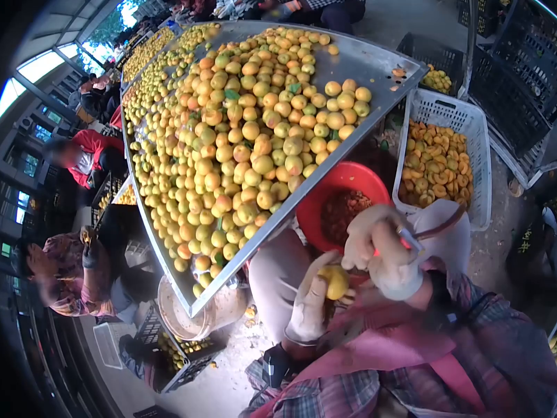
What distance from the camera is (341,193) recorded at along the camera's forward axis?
0.824m

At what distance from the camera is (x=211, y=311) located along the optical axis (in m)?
0.662

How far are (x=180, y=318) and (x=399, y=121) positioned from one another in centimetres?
136.0

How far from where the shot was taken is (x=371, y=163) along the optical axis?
2.690 ft

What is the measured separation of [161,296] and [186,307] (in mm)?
358

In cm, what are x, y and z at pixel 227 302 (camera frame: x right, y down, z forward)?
(-21.4, 36.8, 78.0)

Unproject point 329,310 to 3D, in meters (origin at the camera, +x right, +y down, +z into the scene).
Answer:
(0.079, 0.167, 0.316)

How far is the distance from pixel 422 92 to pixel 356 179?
46.9cm

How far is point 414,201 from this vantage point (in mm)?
649

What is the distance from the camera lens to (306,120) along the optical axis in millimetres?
547

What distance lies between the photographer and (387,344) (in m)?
0.205

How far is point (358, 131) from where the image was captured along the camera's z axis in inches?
18.47

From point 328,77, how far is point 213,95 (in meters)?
0.388

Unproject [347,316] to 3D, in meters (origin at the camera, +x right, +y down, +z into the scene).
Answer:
(0.129, 0.209, 0.362)

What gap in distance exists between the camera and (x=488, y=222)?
416 millimetres

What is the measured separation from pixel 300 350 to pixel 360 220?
235 millimetres

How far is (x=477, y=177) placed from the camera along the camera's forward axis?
0.522 meters

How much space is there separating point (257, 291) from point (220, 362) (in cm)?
81.6
